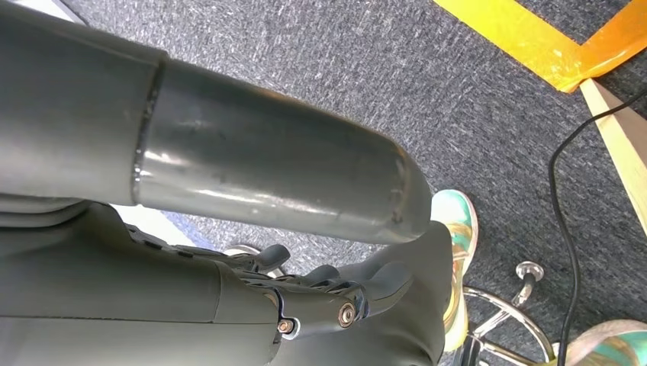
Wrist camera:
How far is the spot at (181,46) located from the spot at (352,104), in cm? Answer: 49.2
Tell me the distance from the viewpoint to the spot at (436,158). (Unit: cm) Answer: 66.1
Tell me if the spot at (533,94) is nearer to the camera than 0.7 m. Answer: yes
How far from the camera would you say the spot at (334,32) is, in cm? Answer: 64.8
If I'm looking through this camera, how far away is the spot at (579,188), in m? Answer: 0.562
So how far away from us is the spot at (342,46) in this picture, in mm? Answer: 653
